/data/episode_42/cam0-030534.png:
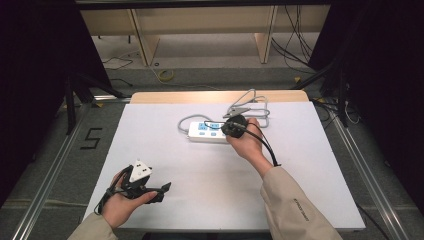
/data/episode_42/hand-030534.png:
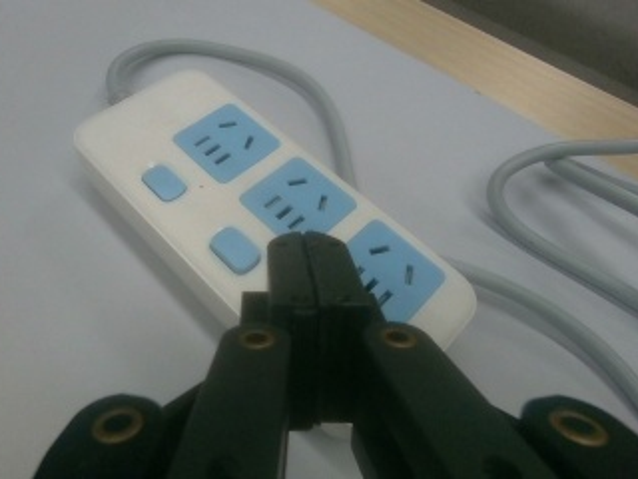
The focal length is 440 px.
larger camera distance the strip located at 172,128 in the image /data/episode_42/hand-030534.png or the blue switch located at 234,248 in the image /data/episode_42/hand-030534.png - The strip.
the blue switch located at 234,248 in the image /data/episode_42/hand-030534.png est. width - 0.013 m.
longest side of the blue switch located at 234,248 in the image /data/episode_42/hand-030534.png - 0.019 m.
